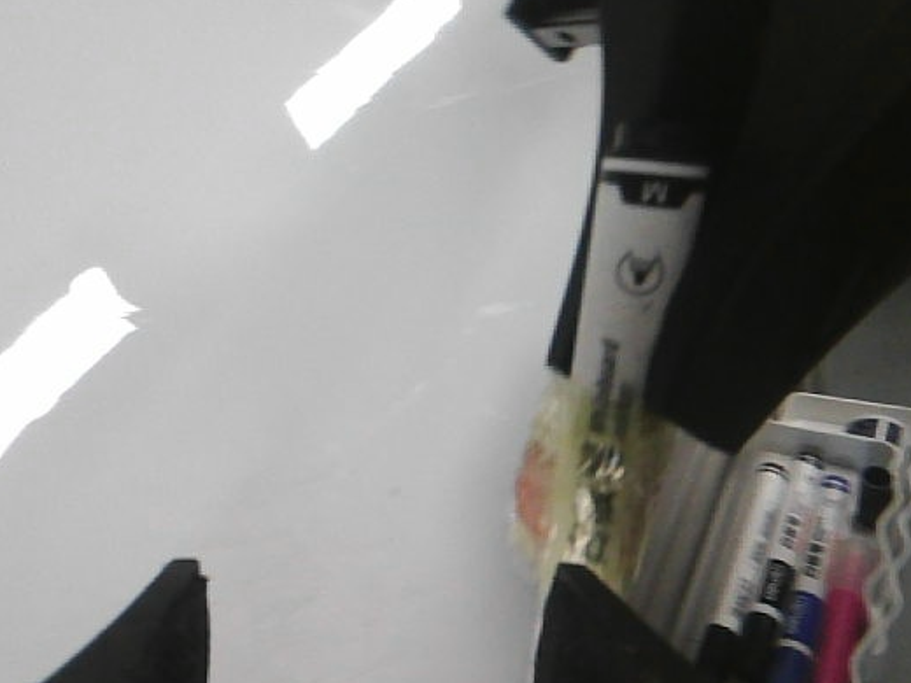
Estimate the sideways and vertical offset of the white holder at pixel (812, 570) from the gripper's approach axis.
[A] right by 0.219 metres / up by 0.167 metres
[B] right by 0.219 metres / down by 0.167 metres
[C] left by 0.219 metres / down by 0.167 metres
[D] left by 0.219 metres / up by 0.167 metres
B

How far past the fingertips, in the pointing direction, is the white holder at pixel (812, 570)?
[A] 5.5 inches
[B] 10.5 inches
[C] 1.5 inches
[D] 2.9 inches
B

